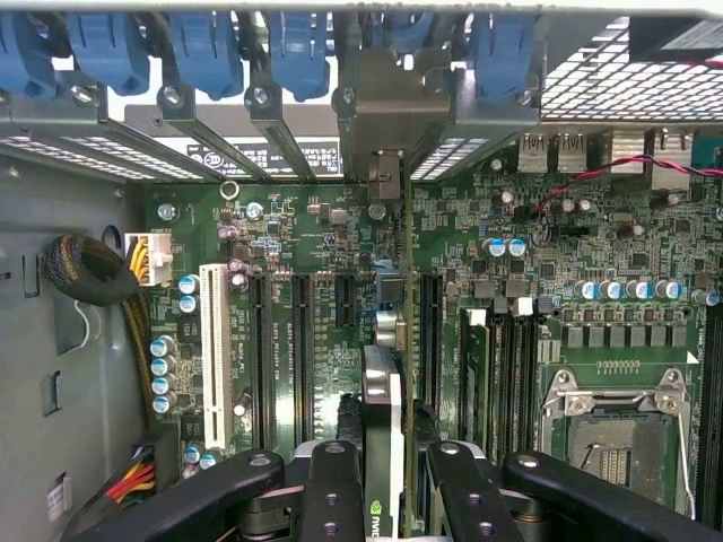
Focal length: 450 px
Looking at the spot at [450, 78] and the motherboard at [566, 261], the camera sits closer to the spot at [450, 78].
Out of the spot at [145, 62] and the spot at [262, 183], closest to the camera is the spot at [145, 62].
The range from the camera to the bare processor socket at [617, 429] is 22 cm.
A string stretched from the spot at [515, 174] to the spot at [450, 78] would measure 12 cm.
